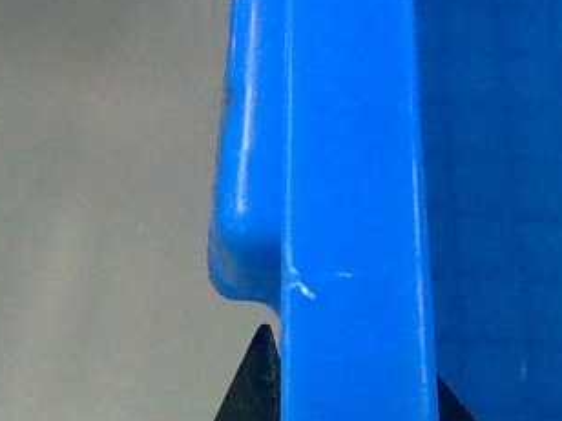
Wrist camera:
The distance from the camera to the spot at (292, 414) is 7.0 centimeters.
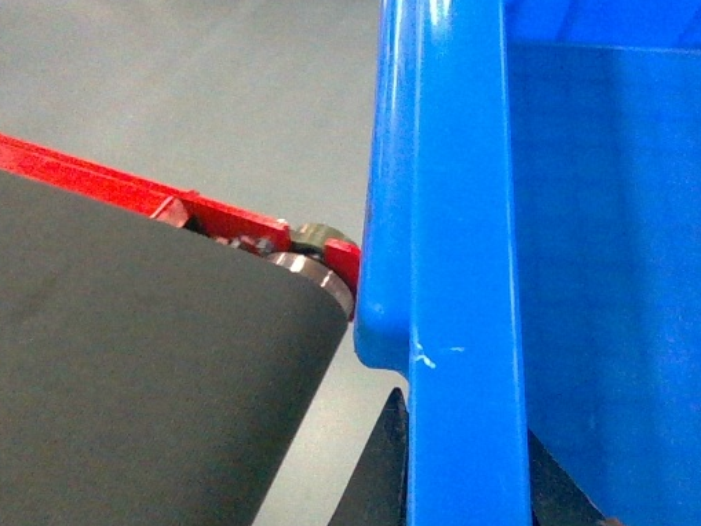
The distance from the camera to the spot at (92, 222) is 47.4 centimeters.
